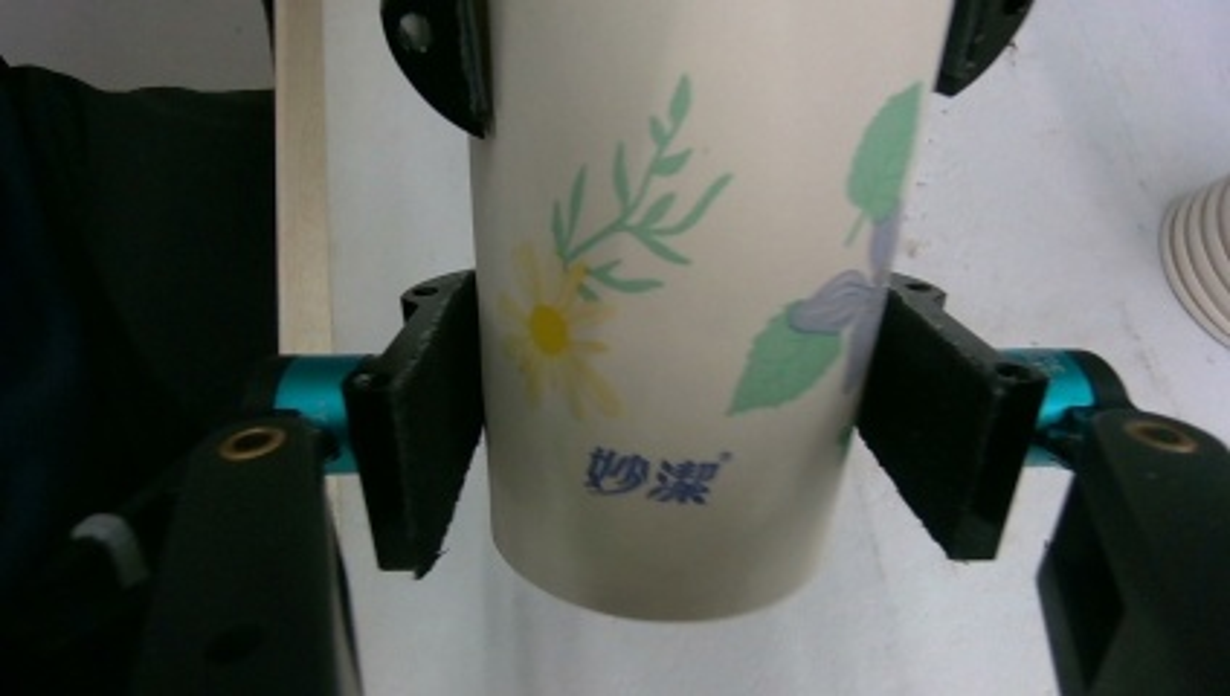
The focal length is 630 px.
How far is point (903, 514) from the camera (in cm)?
18.3
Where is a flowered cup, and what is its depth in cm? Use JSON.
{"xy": [688, 166], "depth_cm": 5.6}
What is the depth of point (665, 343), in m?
0.062
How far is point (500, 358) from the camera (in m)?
0.074
